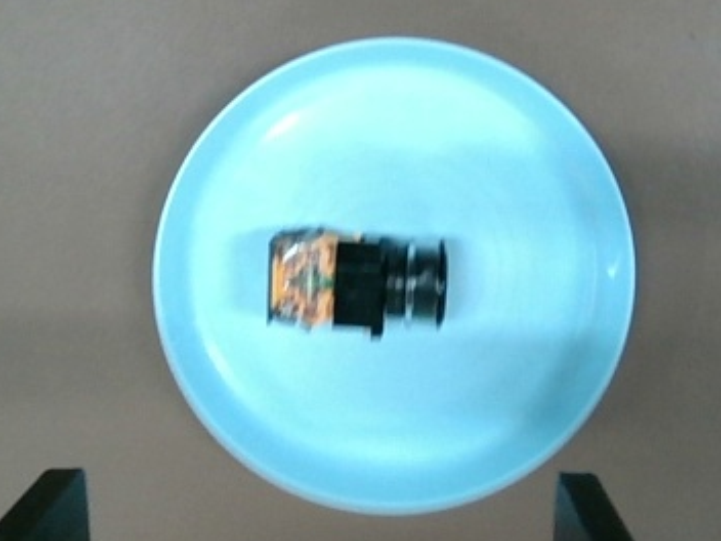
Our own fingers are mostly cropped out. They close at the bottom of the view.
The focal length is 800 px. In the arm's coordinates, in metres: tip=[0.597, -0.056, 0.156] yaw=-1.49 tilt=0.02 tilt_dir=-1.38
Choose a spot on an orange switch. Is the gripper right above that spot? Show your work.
Orange switch: at (359, 283)
Going straight down, the gripper lands at: (340, 335)
Offset right in the picture ~ 0.009 m
Offset up in the picture ~ 0.026 m
Picture right, in the arm's axes = (cos(yaw), sin(yaw)) = (cos(-1.49), sin(-1.49)) = (0.081, -0.997)
Picture up, in the arm's axes = (-sin(yaw), cos(yaw)) = (0.997, 0.081)
Move = offset right * picture right + offset up * picture up = 0.009 * (0.081, -0.997) + 0.026 * (0.997, 0.081) = (0.027, -0.007) m
Goal = tip + move = (0.597, -0.056) + (0.027, -0.007) = (0.624, -0.063) m
Length of the move = sqrt(0.027**2 + (-0.007)**2) = 0.028 m
Lined up (within 0.02 m)? 0.028 >= 0.02, so no
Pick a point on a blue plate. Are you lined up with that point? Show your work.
Blue plate: at (529, 394)
Going straight down, the gripper lands at: (340, 335)
Offset right in the picture ~ 0.077 m
Offset up in the picture ~ -0.025 m
Picture right, in the arm's axes = (cos(yaw), sin(yaw)) = (cos(-1.49), sin(-1.49)) = (0.081, -0.997)
Picture up, in the arm's axes = (-sin(yaw), cos(yaw)) = (0.997, 0.081)
Move = offset right * picture right + offset up * picture up = 0.077 * (0.081, -0.997) + (-0.025) * (0.997, 0.081) = (-0.019, -0.079) m
Goal = tip + move = (0.597, -0.056) + (-0.019, -0.079) = (0.578, -0.135) m
Length of the move = sqrt((-0.019)**2 + (-0.079)**2) = 0.081 m
Lined up (within 0.02 m)? 0.081 >= 0.02, so no
